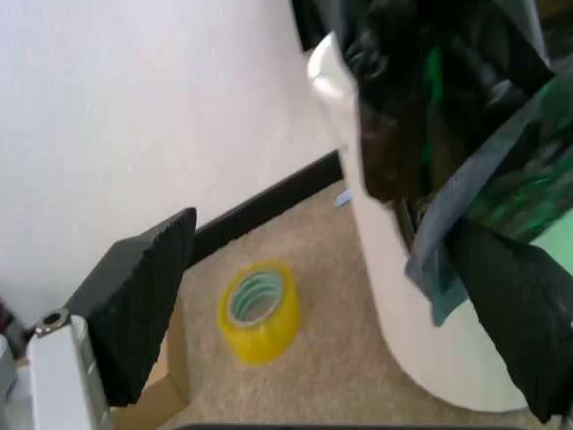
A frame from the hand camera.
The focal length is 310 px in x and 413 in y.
### How far is pixel (276, 191) from where the picture was taken?
A: 34.4 cm
B: 62.1 cm
B: 62.1 cm

### How far would I have to move to get from pixel (544, 311) to pixel (184, 120) in a straight line?
A: 26.1 cm
B: 52.8 cm
B: 52.8 cm

### Estimate depth: pixel (491, 270).
A: 15.8 cm
B: 9.7 cm
B: 9.7 cm

### What distance separates pixel (140, 30) from pixel (491, 270)?
A: 51.4 cm
B: 110.7 cm
A: 51.4 cm

### Depth ordering question: pixel (128, 186) in front of pixel (140, 30) relative to the camera?
A: No
B: Yes
A: No

### Tell me the distance from the viewpoint to pixel (544, 311).
A: 26.8 cm
B: 14.4 cm
C: 49.8 cm
D: 7.8 cm
D: 7.8 cm

### What is the distance between the camera and pixel (125, 44)?
A: 24.3 cm
B: 89.3 cm
C: 46.6 cm
C: 46.6 cm

### From this vantage point, how far off is pixel (184, 120)?
A: 100.5 cm
B: 52.7 cm
B: 52.7 cm

